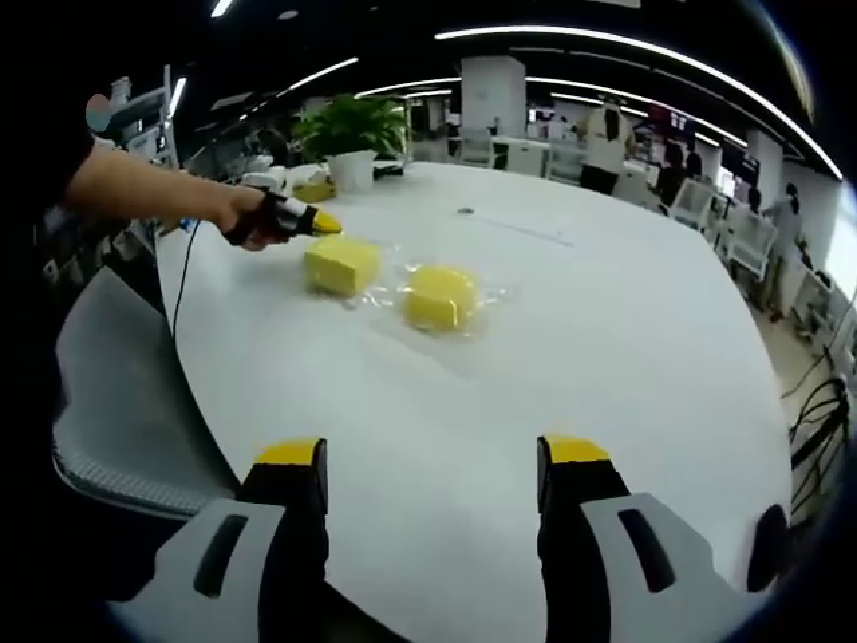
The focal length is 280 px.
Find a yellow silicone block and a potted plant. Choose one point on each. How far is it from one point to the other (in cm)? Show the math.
Yellow silicone block: at (442, 294), depth ≈ 28.4 cm
Potted plant: at (352, 130), depth ≈ 66.6 cm
Gap across the image ≈ 56.7 cm
Depth gap = 66.6 − 28.4 = 38.2 cm
Straight-line distance = √(gap across the image² + depth gap²) = √(56.7² + 38.2²) = 68.4 cm
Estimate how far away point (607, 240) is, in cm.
48.7
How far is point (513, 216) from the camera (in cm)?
57.3
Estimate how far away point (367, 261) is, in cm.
35.0
